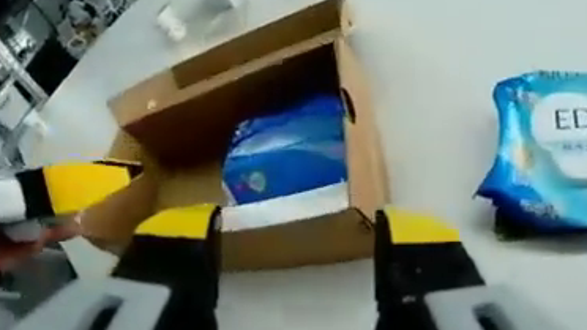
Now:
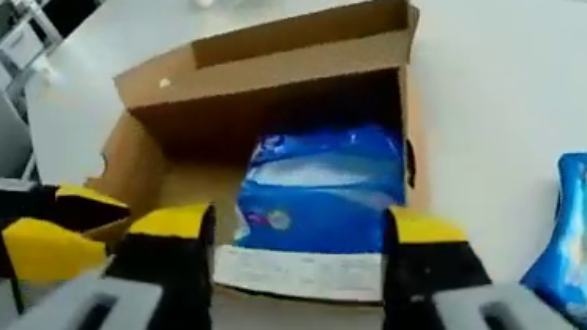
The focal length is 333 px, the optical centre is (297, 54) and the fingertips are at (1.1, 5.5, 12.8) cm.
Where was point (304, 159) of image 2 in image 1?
[272, 131]
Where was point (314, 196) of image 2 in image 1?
[283, 155]
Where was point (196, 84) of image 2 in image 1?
[178, 97]
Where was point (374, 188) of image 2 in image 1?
[329, 137]
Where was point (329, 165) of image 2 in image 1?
[291, 131]
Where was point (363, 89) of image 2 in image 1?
[309, 66]
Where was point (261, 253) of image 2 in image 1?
[244, 206]
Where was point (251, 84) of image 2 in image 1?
[221, 82]
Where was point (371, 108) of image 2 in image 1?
[320, 81]
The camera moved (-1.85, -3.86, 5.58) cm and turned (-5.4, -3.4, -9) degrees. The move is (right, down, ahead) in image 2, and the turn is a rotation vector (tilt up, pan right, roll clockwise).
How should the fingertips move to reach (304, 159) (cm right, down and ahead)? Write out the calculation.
Match in image 1: (272, 131)
Lens distortion: small
Corrected for the turn = (272, 131) rotated by (5.4, 3.4, 9) degrees = (283, 95)
Disparity in y = 95 − 159 = -64 px
Pixels from centre = 95 − 54 = 41 px
Depth = (focal length × move down − pixels from centre × move ahead) / disparity = (333 × (-3.86) − 41 × 5.58) / (-64) = (-1285.38 − 228.78) / (-64) = -1514.16 / (-64) = 23.7 cm
Right of the camera ≈ 0.5 cm
Down from the camera ≈ 7.7 cm
Offset = (right, down, depth) − fingertips = (0.5, 7.7, 23.7) − (1.1, 5.5, 12.8) = (-0.6, 2.2, 10.9) cm
Is that point where the fingertips would close? no
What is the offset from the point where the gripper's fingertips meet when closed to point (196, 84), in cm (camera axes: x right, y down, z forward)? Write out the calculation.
Match in image 1: (178, 97)
Lens distortion: small
Corrected for the turn = (178, 97) rotated by (5.4, 3.4, 9) degrees = (198, 48)
Disparity in y = 48 − 84 = -36 px
Pixels from centre = 48 − 54 = -6 px
Depth = (focal length × move down − pixels from centre × move ahead) / disparity = (333 × (-3.86) − (-6) × 5.58) / (-36) = (-1285.38 − (-33.48)) / (-36) = -1251.9 / (-36) = 34.8 cm
Right of the camera ≈ -10.9 cm
Down from the camera ≈ 3.2 cm
Offset = (right, down, depth) − fingertips = (-10.9, 3.2, 34.8) − (1.1, 5.5, 12.8) = (-12.0, -2.3, 22.0) cm
Is that point where the fingertips would close? no
